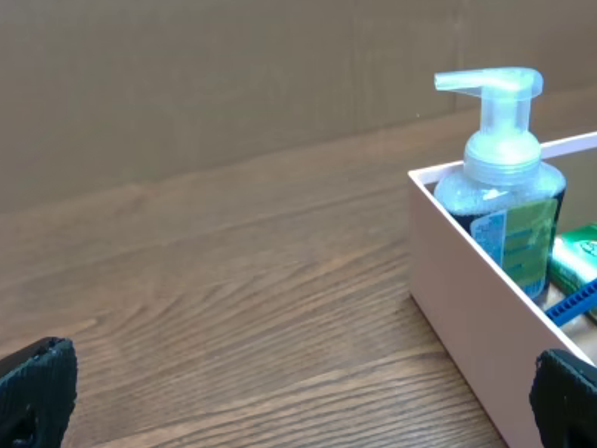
Compute the lateral displacement of the blue razor from the center of the fingertips. I need it in centimetres.
=> right: 17.8 centimeters
Is the soap pump bottle further left than the gripper is? (Y/N)
=> N
What's the distance to the blue razor from the camera position (centimetres)?
=> 29.6 centimeters
if the hand moves 30 centimeters straight ahead, does it still fall short of the soap pump bottle
(Y/N)
=> N
